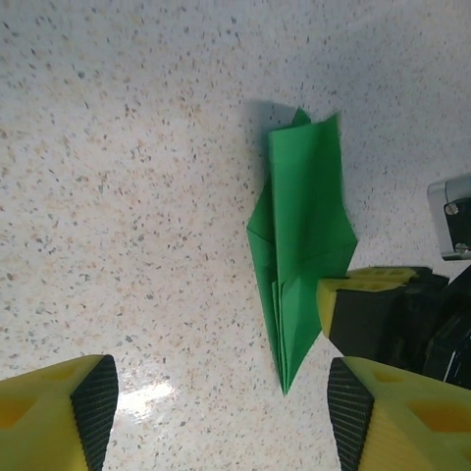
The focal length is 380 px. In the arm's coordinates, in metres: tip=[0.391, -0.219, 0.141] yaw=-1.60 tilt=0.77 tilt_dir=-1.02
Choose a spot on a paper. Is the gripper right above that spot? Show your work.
Paper: pixel (300, 235)
Where the gripper would land: (64, 286)
Gap right in the picture ~ 0.169 m
Gap up in the picture ~ 0.018 m
Picture right, in the arm's axes = (cos(yaw), sin(yaw)) = (cos(-1.60), sin(-1.60)) = (-0.029, -1.000)
Picture up, in the arm's axes = (-sin(yaw), cos(yaw)) = (1.000, -0.029)
Move = gap right * picture right + gap up * picture up = 0.169 * (-0.029, -1.000) + 0.018 * (1.000, -0.029) = (0.013, -0.170) m
Goal = tip + move = (0.391, -0.219) + (0.013, -0.170) = (0.404, -0.389) m
Distance to move = sqrt(0.013**2 + (-0.170)**2) = 0.170 m
Lined up (within 0.02 m)? 0.170 >= 0.02, so no
